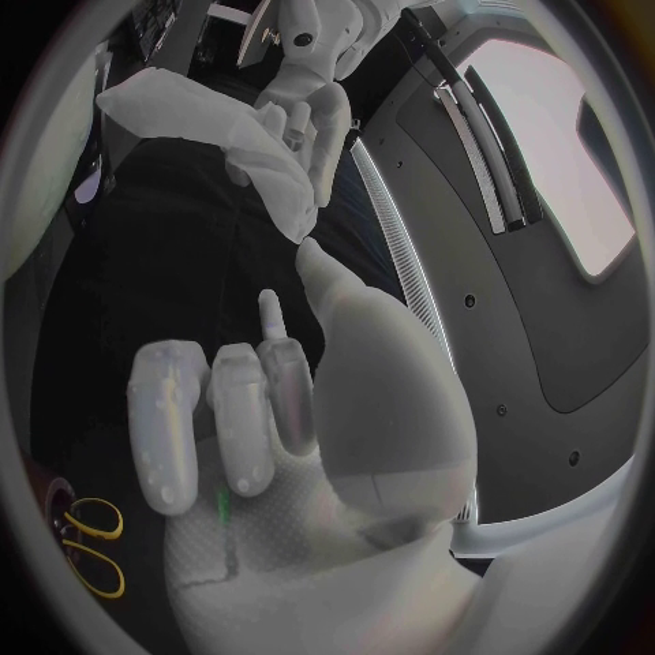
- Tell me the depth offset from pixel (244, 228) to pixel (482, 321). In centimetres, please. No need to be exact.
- 26 cm
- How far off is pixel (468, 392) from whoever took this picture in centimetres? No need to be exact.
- 102 cm
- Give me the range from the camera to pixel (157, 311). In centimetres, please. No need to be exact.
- 40 cm
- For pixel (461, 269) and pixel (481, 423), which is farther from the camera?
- pixel (461, 269)
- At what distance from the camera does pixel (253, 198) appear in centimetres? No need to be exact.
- 81 cm
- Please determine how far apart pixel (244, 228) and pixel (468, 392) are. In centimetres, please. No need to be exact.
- 158 cm
